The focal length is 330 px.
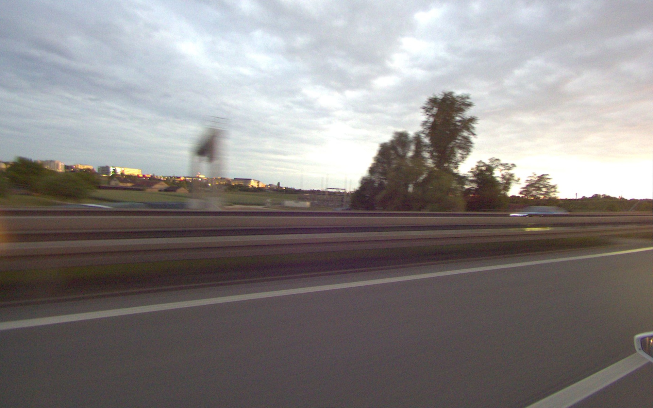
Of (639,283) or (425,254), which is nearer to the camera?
(639,283)

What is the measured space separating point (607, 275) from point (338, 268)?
6108mm

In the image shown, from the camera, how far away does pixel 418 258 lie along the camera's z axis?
29.2 ft

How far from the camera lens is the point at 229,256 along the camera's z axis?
20.3 feet

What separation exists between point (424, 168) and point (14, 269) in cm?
7203

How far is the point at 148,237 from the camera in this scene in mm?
8208

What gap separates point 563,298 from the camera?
5.71 meters

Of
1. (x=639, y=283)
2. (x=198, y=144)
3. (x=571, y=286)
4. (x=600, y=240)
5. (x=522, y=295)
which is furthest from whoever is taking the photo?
(x=198, y=144)

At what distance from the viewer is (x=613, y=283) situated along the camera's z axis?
6.89 m

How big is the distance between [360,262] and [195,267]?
3710mm

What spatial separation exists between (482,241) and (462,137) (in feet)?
228

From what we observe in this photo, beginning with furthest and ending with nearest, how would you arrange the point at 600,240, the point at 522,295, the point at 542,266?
the point at 600,240 > the point at 542,266 > the point at 522,295

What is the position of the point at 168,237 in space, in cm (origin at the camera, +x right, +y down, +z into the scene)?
(-401, 74, 837)

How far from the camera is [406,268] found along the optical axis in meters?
8.07

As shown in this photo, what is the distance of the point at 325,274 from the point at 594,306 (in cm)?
454

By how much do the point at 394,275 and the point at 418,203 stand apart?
66.3 meters

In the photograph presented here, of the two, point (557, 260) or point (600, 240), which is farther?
point (600, 240)

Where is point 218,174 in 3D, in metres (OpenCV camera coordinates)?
(-9.21, -2.56, 27.88)

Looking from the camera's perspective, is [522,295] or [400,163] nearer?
[522,295]

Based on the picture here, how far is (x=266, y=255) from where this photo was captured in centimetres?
658

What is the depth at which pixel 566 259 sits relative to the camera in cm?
1010

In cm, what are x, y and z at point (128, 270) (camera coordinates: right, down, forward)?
(-376, 115, 627)

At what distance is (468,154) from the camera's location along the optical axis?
7864 cm
